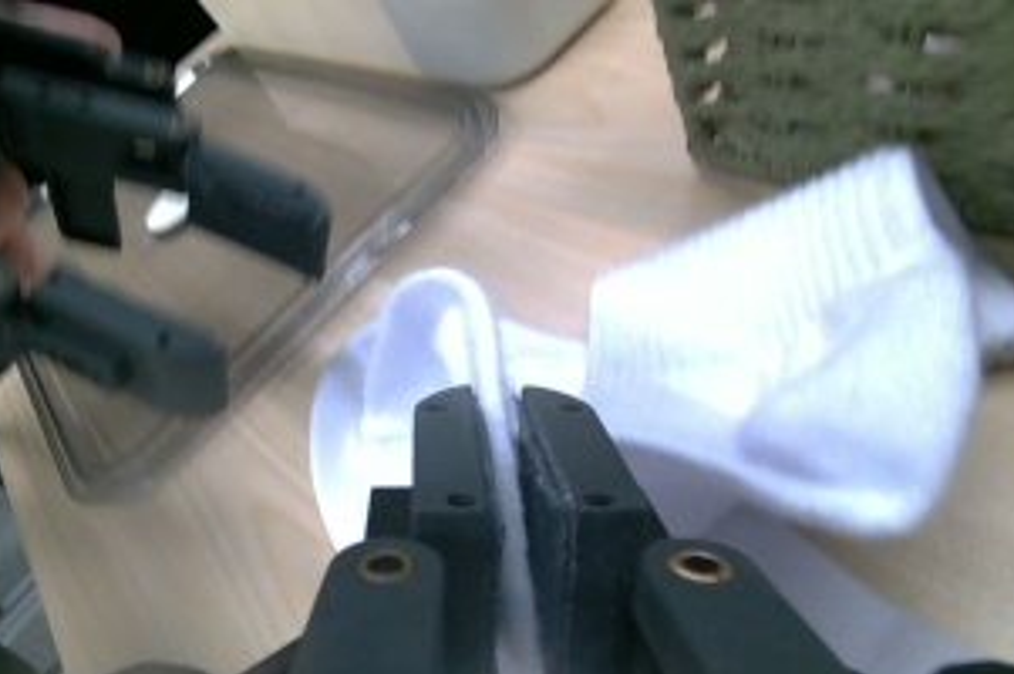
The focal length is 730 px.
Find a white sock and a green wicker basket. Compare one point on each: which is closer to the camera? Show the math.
White sock: at (800, 395), depth: about 11.3 cm
Green wicker basket: at (934, 79), depth: about 13.8 cm
Depths: 11.3 < 13.8
Closer: white sock
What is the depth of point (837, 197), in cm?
13.8
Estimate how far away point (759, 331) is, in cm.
14.0
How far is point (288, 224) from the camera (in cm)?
17.6
